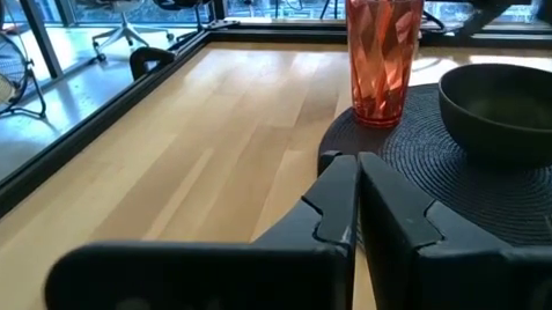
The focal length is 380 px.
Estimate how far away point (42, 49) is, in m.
2.538
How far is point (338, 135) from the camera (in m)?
0.458
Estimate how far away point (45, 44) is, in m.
2.540
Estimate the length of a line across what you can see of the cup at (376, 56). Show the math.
Actual span ≈ 7.4 cm
Edge pixels: (350, 56), (413, 56)
Span in pixels = 413 - 350 = 63 px
